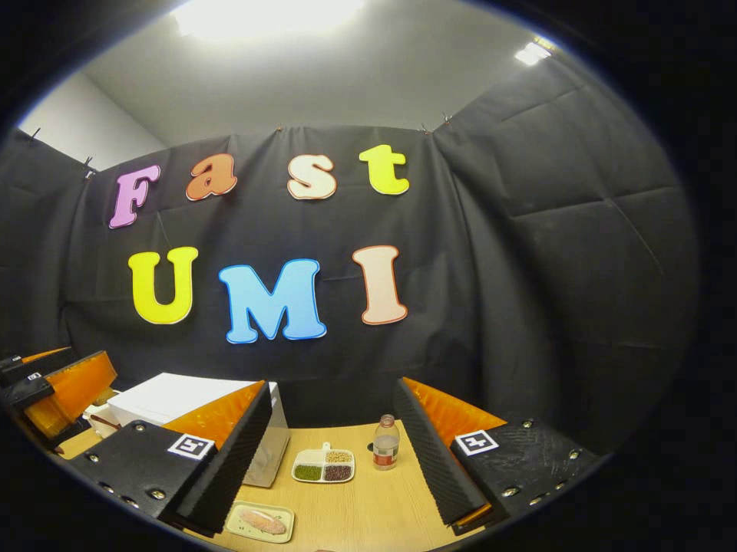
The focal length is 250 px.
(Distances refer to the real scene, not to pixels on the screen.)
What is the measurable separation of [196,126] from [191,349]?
2.335 m

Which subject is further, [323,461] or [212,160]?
[212,160]

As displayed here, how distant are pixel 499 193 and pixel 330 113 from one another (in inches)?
74.88

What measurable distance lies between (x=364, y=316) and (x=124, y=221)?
1.099 metres

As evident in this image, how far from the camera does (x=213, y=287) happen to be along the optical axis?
0.724m

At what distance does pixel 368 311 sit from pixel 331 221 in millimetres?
388

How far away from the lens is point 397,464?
1.494ft

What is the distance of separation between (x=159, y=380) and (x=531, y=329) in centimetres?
108.5

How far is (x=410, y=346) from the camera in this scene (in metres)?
0.843

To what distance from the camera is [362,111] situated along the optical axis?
1768mm

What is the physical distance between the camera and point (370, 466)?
1.470 ft

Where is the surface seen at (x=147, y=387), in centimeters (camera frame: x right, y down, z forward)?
(-56.4, 34.0, 38.5)

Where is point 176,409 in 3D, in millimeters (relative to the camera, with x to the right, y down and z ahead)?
(-398, 331, 333)

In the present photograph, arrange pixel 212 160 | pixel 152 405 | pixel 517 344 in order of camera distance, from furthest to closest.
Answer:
pixel 212 160 > pixel 517 344 > pixel 152 405

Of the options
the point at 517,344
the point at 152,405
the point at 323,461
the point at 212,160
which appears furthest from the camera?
the point at 212,160

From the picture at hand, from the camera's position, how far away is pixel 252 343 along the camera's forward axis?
73.6 cm

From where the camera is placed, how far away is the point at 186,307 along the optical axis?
680 millimetres

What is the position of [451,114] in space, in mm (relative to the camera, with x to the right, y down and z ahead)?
(377, -751, 777)

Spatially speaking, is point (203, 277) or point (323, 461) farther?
point (203, 277)

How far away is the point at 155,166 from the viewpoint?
684mm

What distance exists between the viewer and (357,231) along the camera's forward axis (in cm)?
87.5

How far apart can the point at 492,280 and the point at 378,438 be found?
1.962 ft
